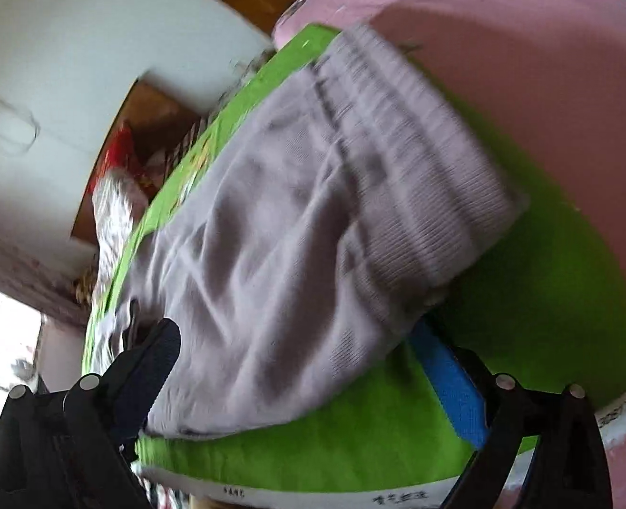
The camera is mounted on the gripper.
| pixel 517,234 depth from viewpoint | 10.6 cm |
